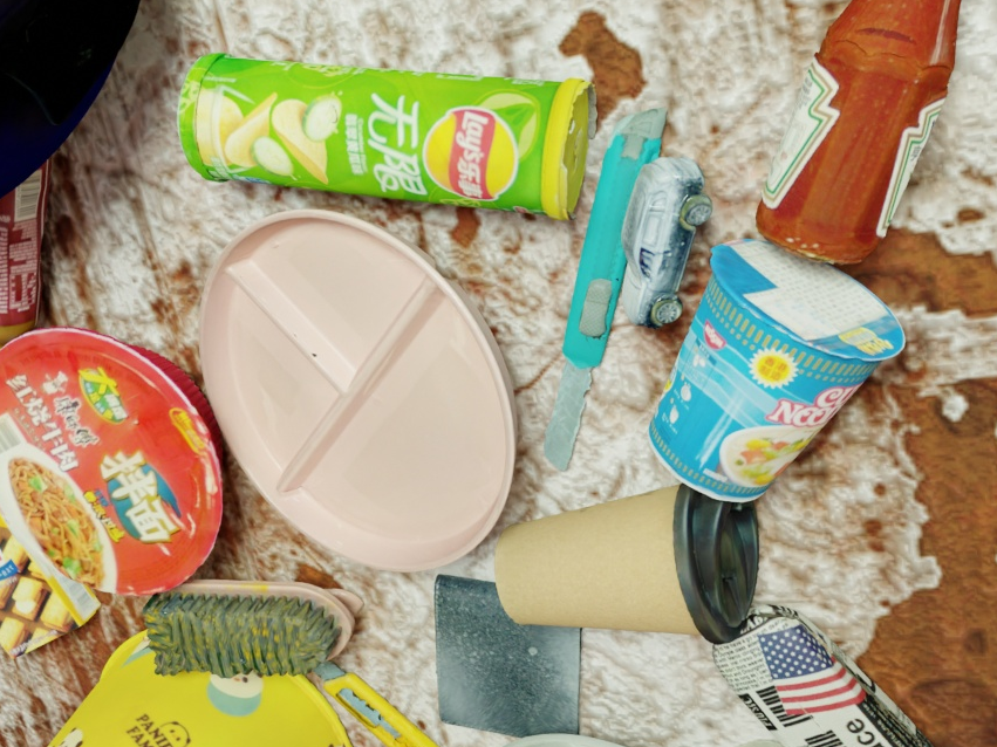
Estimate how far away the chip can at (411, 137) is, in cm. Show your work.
Edge pixels: (176, 121), (589, 148)
Real size across the line of sight ≈ 22.1 cm
Size in pixels = √((589 − 176)² + (148 − 121)²) = 414 px
Focal length ≈ 1080 px
Depth = focal length × real size ÷ size in pixels = 1080 × 22.1 ÷ 414 = 57.7 cm
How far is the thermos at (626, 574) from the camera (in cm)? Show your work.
Edge pixels: (496, 544), (758, 569)
Real size across the line of sight ≈ 15.0 cm
Size in pixels = √((758 − 496)² + (569 − 544)²) = 263 px
Depth = focal length × real size ÷ size in pixels = 1080 × 15.0 ÷ 263 = 61.6 cm
